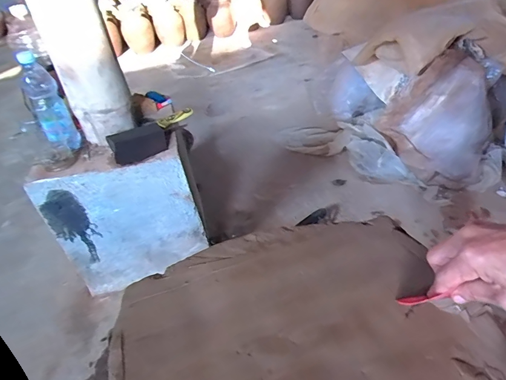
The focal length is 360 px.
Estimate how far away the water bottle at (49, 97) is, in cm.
81.2
